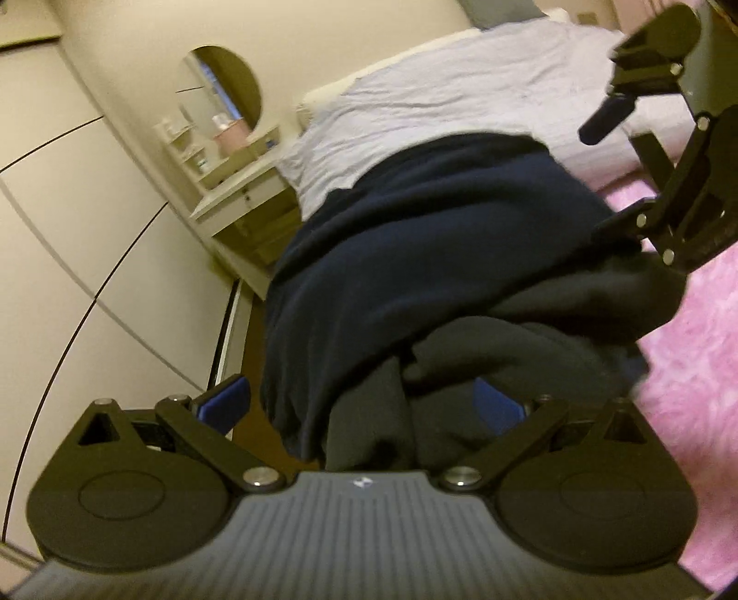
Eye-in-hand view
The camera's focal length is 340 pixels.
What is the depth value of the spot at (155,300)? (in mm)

1213

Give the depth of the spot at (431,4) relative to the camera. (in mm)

1107

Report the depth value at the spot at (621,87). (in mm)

130

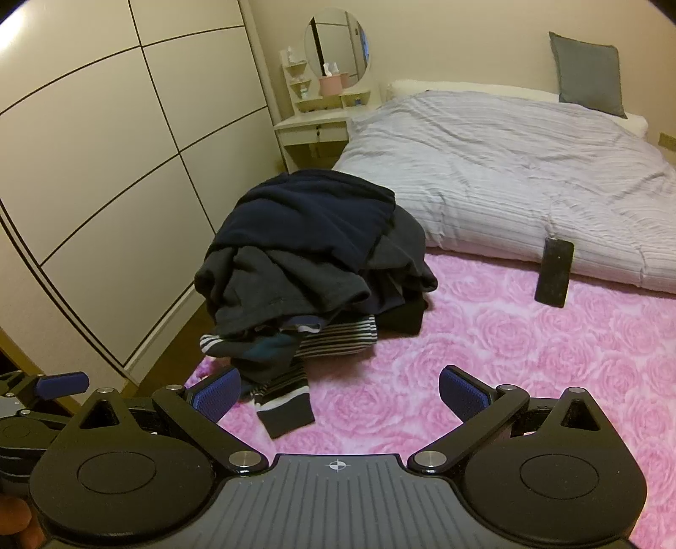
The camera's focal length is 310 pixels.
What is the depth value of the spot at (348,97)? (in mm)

1614

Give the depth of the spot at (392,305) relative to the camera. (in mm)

592

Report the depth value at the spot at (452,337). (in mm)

609

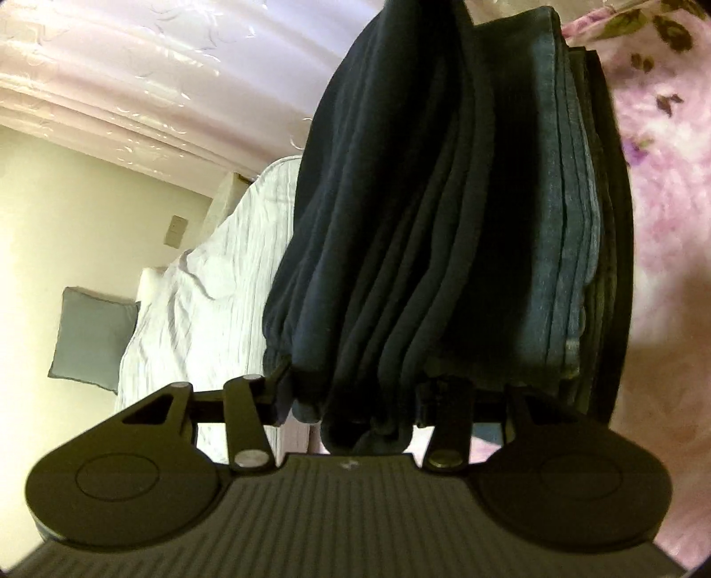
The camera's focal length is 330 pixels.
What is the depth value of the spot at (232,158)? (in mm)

1188

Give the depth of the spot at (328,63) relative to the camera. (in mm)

796

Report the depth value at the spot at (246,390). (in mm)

94

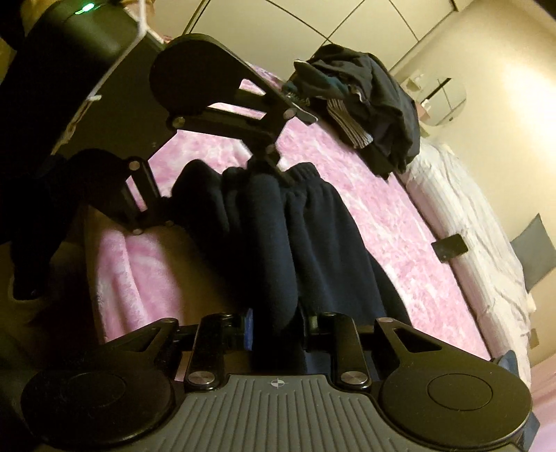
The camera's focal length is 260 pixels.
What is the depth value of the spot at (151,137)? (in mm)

111

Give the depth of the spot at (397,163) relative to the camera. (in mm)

656

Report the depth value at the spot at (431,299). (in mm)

412

